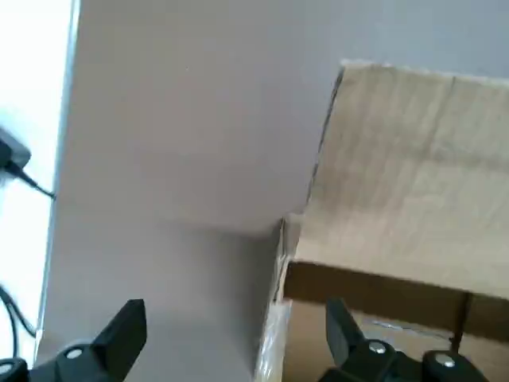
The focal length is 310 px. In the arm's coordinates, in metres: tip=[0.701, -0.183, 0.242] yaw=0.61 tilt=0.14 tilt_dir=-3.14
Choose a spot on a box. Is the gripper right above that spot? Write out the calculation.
Box: pixel (400, 231)
Going straight down, the gripper lands at: (270, 228)
Offset right in the picture ≈ 0.084 m
Offset up in the picture ≈ 0.033 m
Picture right, in the arm's axes = (cos(yaw), sin(yaw)) = (cos(0.61), sin(0.61)) = (0.820, 0.573)
Picture up, in the arm's axes = (-sin(yaw), cos(yaw)) = (-0.573, 0.820)
Move = offset right × picture right + offset up × picture up = 0.084 × (0.820, 0.573) + 0.033 × (-0.573, 0.820) = (0.050, 0.075) m
Target = tip + move = (0.701, -0.183) + (0.050, 0.075) = (0.751, -0.108) m
Length of the move = √(0.050² + 0.075²) = 0.090 m
Lined up (within 0.02 m)? 0.090 ≥ 0.02, so no
